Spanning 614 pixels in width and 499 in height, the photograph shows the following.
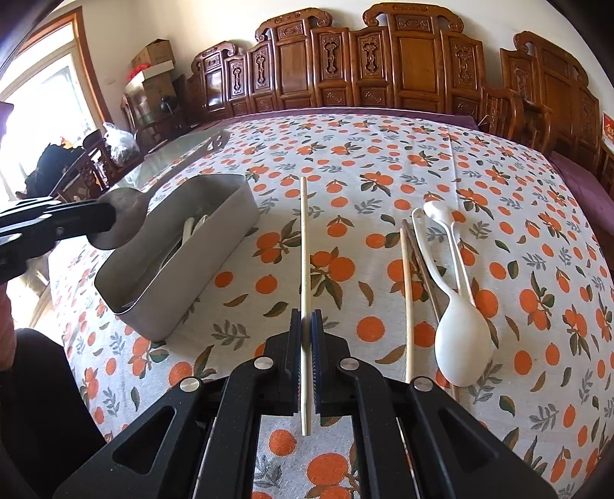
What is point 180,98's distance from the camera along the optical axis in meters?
1.501

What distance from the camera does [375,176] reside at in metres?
0.311

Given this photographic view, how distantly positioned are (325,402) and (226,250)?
8.21 inches

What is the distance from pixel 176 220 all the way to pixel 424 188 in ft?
1.127

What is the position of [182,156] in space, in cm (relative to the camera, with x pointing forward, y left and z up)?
(60.3, 37.5, 31.3)

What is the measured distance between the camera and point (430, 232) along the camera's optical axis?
22.3 cm

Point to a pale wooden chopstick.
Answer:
[303,245]

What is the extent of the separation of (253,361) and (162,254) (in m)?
0.272

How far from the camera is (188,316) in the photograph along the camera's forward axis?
20.6 centimetres

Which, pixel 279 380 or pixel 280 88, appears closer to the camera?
pixel 279 380

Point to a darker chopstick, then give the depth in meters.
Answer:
(424, 268), 0.191 meters

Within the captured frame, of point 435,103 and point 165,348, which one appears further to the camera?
point 435,103

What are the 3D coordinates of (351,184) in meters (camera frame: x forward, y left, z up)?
(0.305, -0.062, 0.101)

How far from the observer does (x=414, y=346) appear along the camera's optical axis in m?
0.152

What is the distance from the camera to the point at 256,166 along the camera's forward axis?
0.403 m

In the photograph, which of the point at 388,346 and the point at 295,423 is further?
the point at 388,346

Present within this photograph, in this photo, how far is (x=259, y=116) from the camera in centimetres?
120.1

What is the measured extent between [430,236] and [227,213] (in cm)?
21.2

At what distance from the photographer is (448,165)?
12.19 inches
